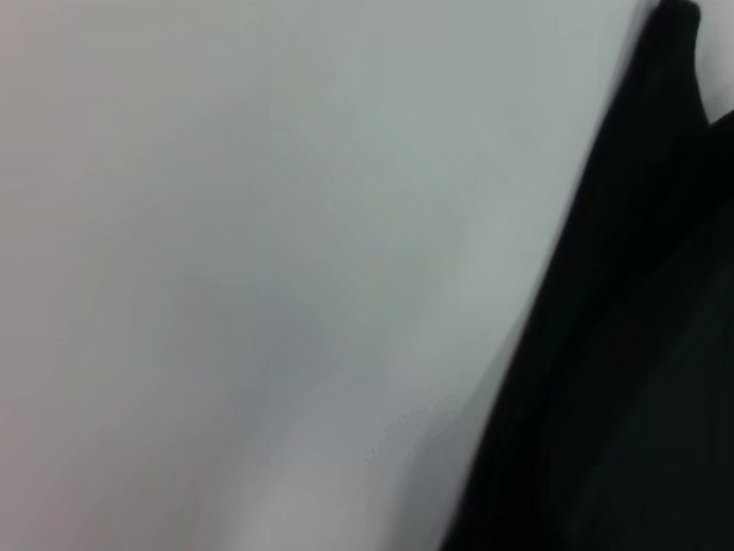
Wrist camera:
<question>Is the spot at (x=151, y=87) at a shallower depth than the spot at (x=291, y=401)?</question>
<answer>Yes.</answer>
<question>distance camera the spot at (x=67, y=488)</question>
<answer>126 millimetres.</answer>
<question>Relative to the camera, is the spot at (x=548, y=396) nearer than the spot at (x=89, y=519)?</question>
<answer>No.</answer>
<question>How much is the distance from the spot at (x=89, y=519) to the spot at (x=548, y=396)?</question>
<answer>139 millimetres.</answer>
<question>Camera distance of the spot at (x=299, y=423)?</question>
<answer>164 millimetres.</answer>
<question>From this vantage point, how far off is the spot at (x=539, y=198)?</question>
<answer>227 millimetres.</answer>
